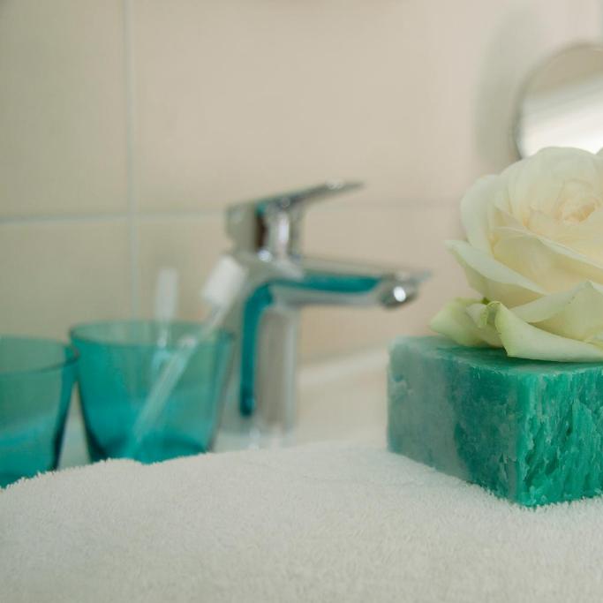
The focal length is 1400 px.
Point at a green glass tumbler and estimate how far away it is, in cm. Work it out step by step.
Pixel: (133, 380)
Endpoints: (79, 373), (222, 403)
Size in the image = √((222 - 79)² + (403 - 373)²) = 146 px
Physical size ≈ 7.4 cm
Distance from the camera = focal length · physical size / size in the image = 1400 · 7.4 / 146 = 71.0 cm
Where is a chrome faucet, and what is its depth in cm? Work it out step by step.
Pixel: (283, 302)
Endpoints: (251, 443), (325, 183)
Size in the image = √((325 - 251)² + (443 - 183)²) = 270 px
Physical size ≈ 15.8 cm
Distance from the camera = focal length · physical size / size in the image = 1400 · 15.8 / 270 = 81.9 cm
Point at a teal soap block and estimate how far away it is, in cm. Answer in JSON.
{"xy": [518, 420], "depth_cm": 51.4}
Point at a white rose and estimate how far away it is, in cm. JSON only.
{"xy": [588, 262], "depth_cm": 52.5}
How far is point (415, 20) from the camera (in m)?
1.070
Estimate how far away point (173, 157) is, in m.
0.848
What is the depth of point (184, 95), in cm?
85.1
